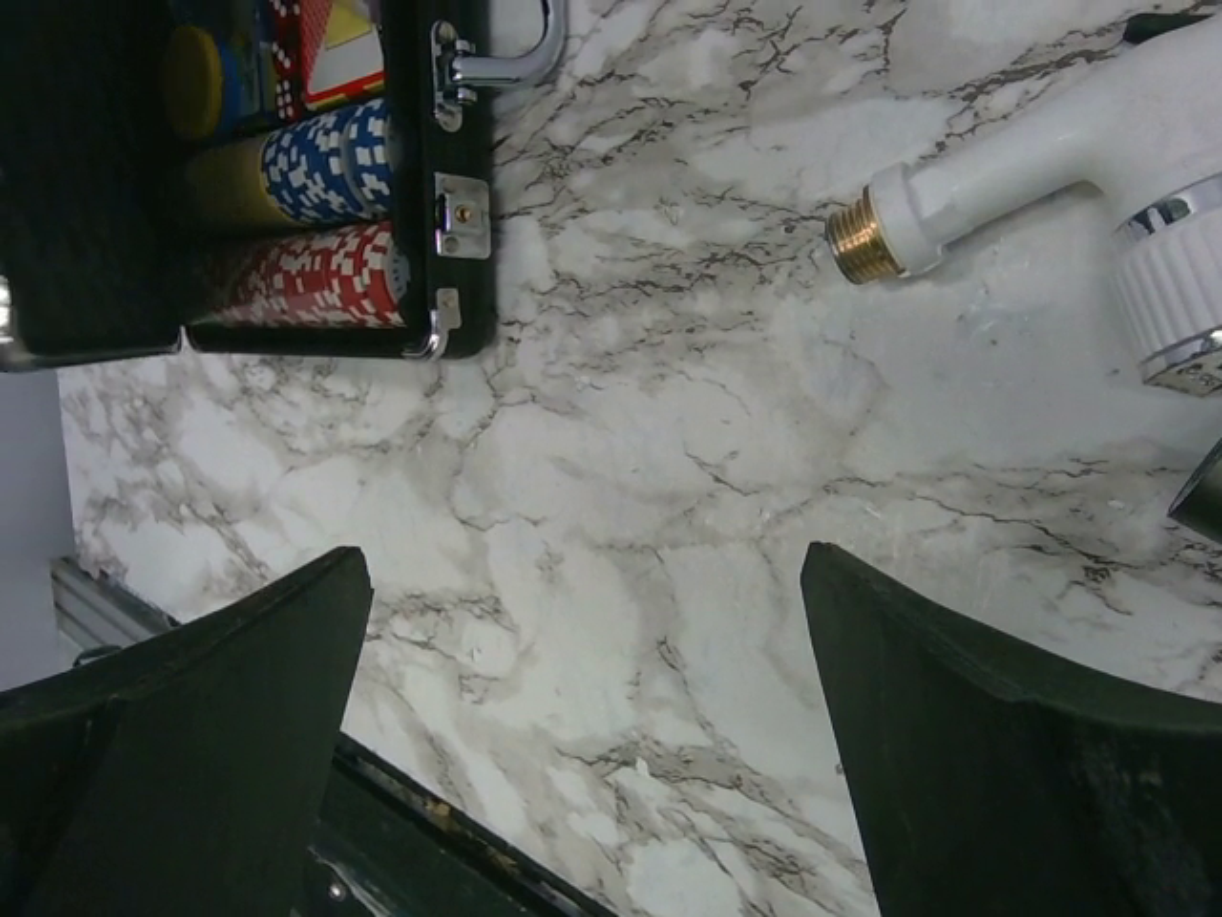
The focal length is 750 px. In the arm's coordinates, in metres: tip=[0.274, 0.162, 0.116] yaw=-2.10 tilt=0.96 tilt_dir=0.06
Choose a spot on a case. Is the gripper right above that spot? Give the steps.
Case: pixel (104, 277)
Spot straight below the gripper: (805, 491)
Gap right in the picture ≈ -0.322 m
Gap up in the picture ≈ 0.085 m
Picture right, in the arm's axes = (cos(yaw), sin(yaw)) = (cos(-2.10), sin(-2.10)) = (-0.505, -0.863)
Picture up, in the arm's axes = (-sin(yaw), cos(yaw)) = (0.863, -0.505)
Move = gap right × picture right + gap up × picture up = -0.322 × (-0.505, -0.863) + 0.085 × (0.863, -0.505) = (0.236, 0.235) m
New position = tip + move = (0.274, 0.162) + (0.236, 0.235) = (0.510, 0.397) m
Distance to move = √(0.236² + 0.235²) = 0.333 m
Lined up (within 0.02 m)? 0.333 ≥ 0.02, so no
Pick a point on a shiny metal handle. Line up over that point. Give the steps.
Shiny metal handle: pixel (468, 71)
Spot straight below the gripper: (805, 491)
Gap right in the picture ≈ -0.106 m
Gap up in the picture ≈ 0.138 m
Picture right, in the arm's axes = (cos(yaw), sin(yaw)) = (cos(-2.10), sin(-2.10)) = (-0.505, -0.863)
Picture up, in the arm's axes = (-sin(yaw), cos(yaw)) = (0.863, -0.505)
Move = gap right × picture right + gap up × picture up = -0.106 × (-0.505, -0.863) + 0.138 × (0.863, -0.505) = (0.173, 0.022) m
New position = tip + move = (0.274, 0.162) + (0.173, 0.022) = (0.447, 0.184) m
Distance to move = √(0.173² + 0.022²) = 0.174 m
Lined up before the move (within 0.02 m)? 0.174 ≥ 0.02, so no
